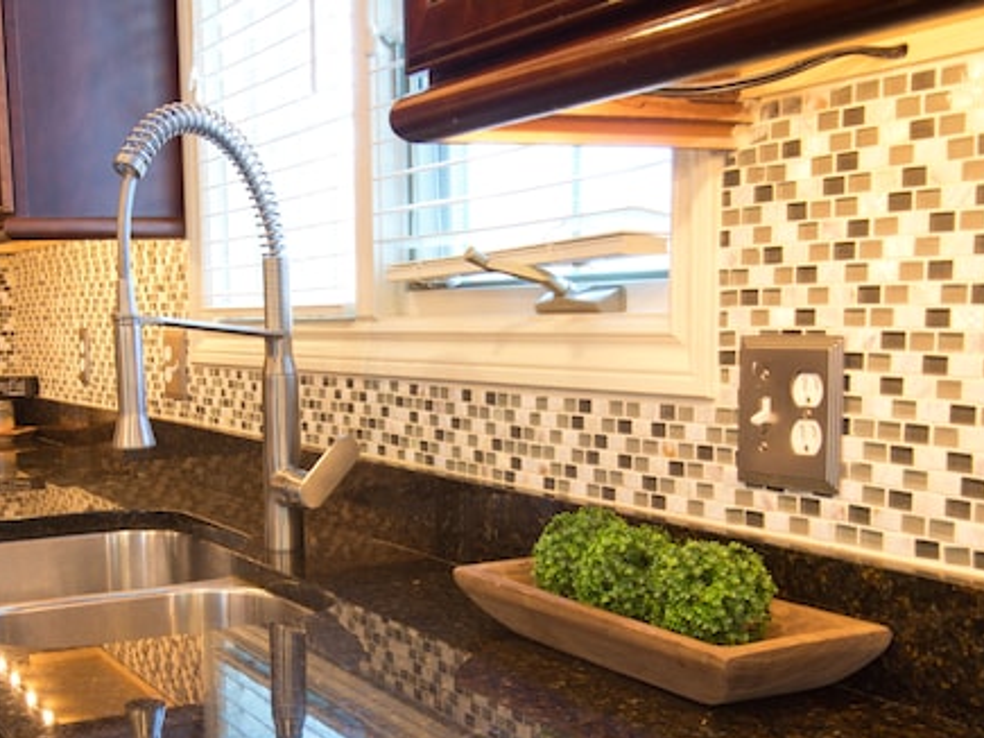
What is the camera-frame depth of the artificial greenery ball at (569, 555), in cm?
116.3
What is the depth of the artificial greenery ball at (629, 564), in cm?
109.5
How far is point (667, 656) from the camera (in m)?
0.995
